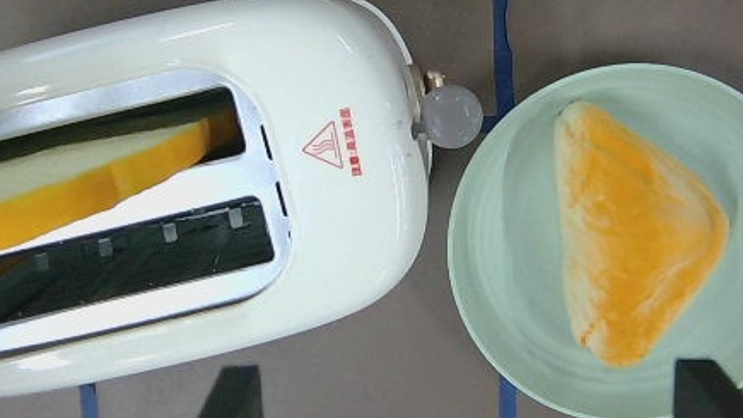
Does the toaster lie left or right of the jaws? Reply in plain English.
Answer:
Left.
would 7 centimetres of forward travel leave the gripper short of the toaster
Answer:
yes
